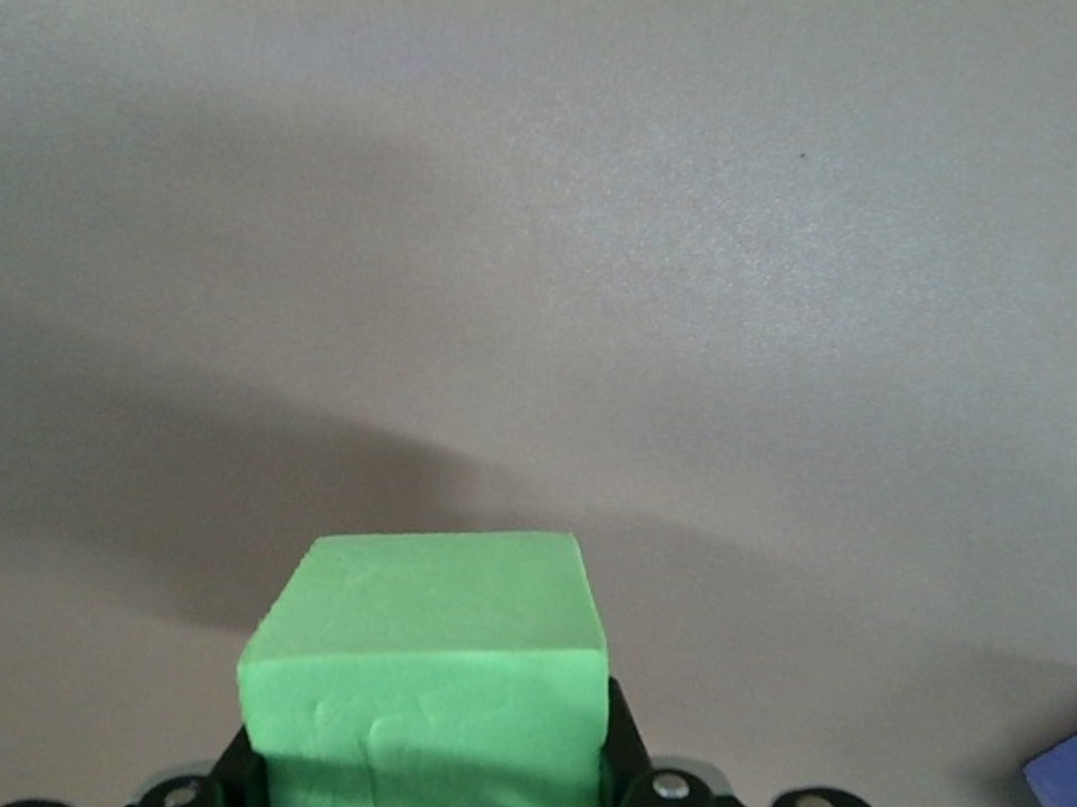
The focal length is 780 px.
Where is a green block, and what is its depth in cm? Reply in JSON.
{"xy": [423, 673], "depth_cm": 12.0}
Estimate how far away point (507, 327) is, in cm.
21.6
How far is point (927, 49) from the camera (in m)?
0.20
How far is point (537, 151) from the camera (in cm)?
20.3
